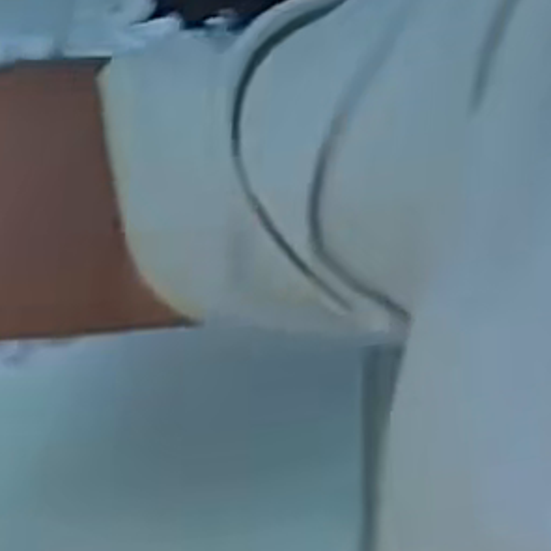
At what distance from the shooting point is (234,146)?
0.393 m

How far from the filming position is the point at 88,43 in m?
0.763

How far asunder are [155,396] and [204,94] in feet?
0.735

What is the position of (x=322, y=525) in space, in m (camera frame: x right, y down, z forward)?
(0.018, 0.099, 0.540)

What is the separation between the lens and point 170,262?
1.367 ft

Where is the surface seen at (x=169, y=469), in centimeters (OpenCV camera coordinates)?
(-4.6, 8.3, 57.5)

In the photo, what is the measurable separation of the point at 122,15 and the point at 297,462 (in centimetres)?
32.7

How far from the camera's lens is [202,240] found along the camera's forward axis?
40.6cm

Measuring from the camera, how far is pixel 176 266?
0.417 metres

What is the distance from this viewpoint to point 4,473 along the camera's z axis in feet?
1.887

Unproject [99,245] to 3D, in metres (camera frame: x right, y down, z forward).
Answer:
(-0.058, -0.010, 0.433)

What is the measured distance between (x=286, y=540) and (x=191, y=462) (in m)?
0.059

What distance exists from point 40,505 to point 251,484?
0.091 meters

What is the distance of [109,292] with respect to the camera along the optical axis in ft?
1.466

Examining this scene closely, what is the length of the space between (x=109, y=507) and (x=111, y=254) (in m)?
0.167

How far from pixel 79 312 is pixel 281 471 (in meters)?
0.150

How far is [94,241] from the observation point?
1.414 ft

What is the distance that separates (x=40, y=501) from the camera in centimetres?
56.9
